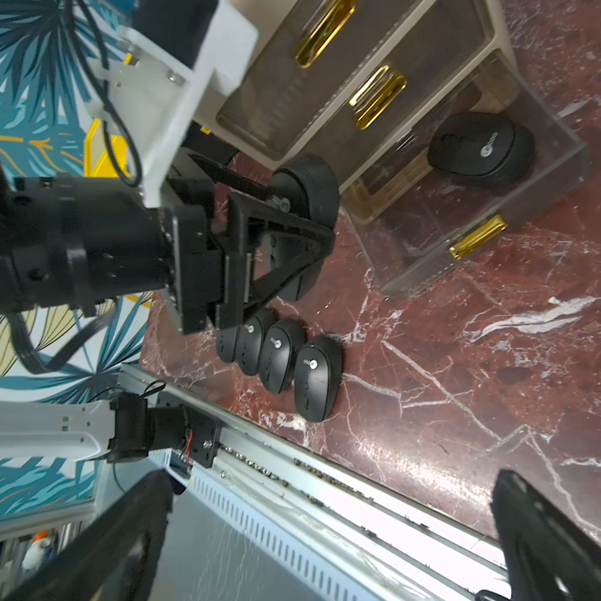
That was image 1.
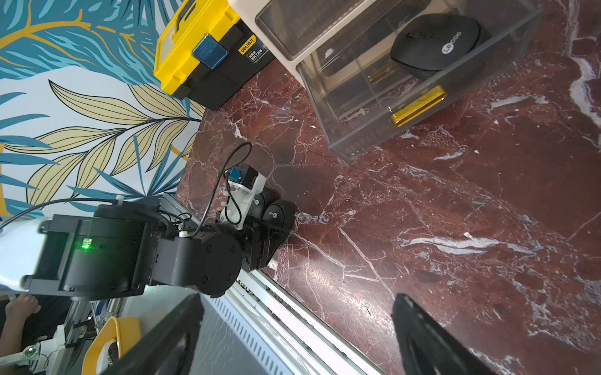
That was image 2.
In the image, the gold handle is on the right.
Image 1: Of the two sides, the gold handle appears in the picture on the right.
